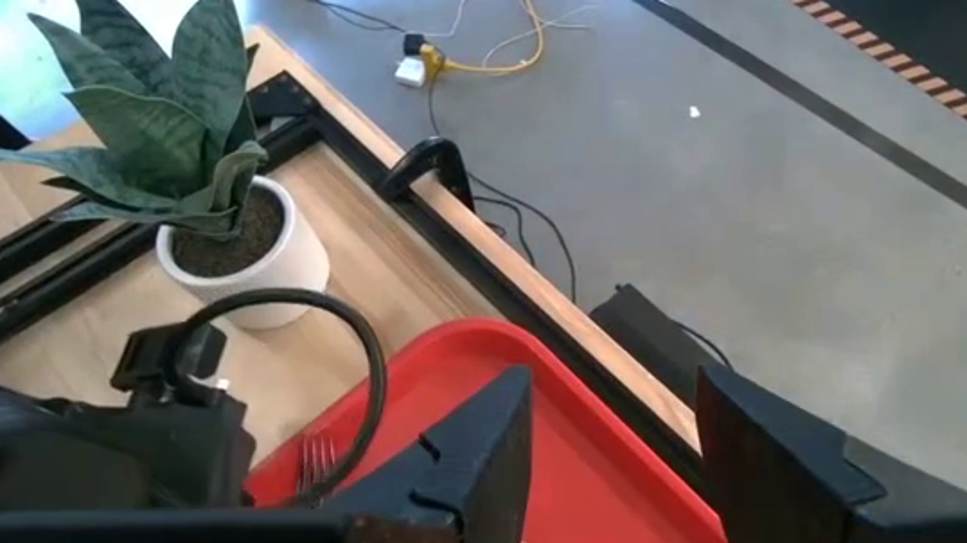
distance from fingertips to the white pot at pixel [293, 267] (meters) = 0.378
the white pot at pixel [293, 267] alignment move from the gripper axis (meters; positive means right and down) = -0.210, 0.080
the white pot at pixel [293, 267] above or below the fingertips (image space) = above
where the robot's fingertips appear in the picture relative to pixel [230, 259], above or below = below
